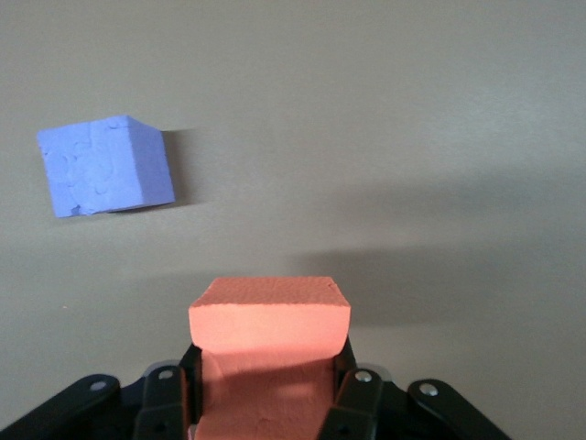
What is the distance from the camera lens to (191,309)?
12.7 centimetres

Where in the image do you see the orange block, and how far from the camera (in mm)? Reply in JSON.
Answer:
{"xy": [270, 321], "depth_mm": 125}

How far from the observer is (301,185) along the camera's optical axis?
0.938 ft

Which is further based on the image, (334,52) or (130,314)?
(130,314)

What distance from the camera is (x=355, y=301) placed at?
0.964ft

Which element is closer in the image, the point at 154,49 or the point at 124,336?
the point at 154,49

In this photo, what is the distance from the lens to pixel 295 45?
0.904 ft

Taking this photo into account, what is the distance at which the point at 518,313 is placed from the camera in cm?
29.2

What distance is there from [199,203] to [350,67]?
0.530 ft

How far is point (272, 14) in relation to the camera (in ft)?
0.898

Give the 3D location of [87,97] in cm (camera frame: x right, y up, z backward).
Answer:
(-16.7, 10.1, -28.3)

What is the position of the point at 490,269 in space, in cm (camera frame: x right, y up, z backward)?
(15.9, -3.7, -28.9)

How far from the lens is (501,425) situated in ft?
0.988

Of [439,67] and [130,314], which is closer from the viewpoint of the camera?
[439,67]

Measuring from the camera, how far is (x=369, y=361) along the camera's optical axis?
0.980ft

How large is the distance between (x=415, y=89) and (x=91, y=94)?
0.846 ft

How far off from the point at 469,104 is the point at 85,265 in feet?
1.112

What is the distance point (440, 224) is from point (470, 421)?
212 millimetres
